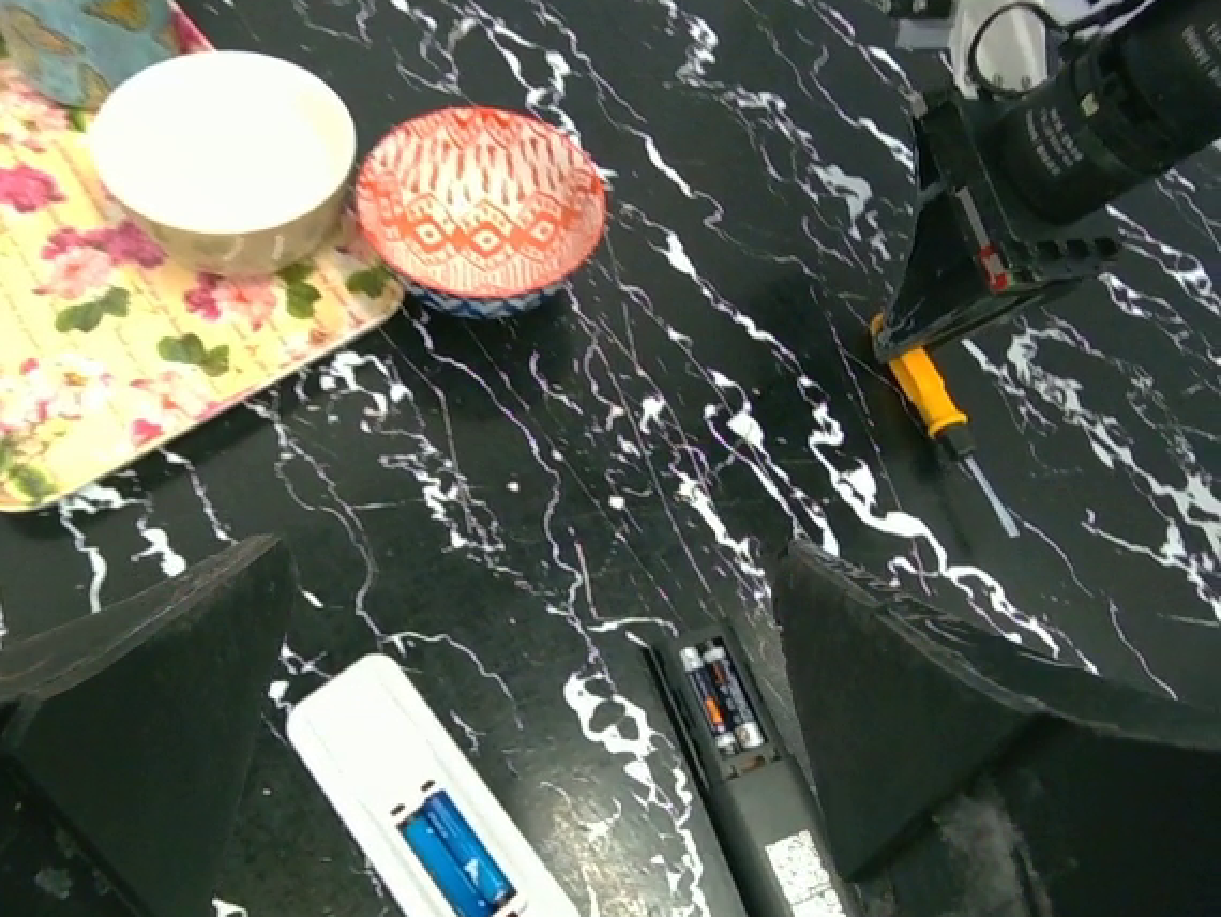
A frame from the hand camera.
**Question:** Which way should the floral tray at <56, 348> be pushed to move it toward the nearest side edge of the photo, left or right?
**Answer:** left

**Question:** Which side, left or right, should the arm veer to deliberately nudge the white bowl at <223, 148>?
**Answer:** left

